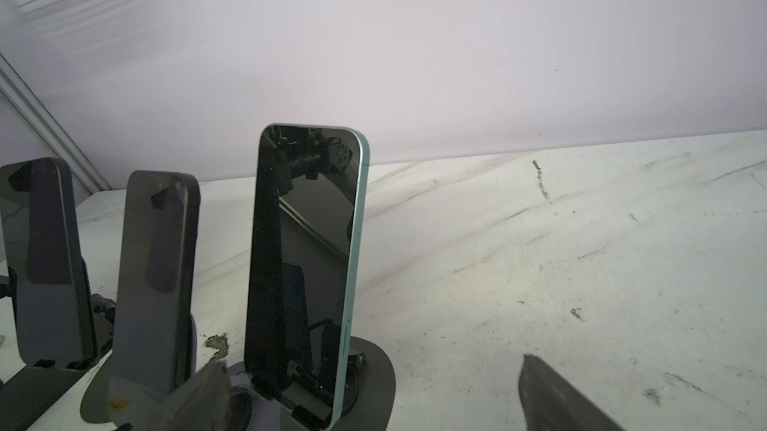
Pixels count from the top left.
Prompt: How long is it, the phone located at column 312, row 161 in centimetres? Digits only.
Response: 14.4

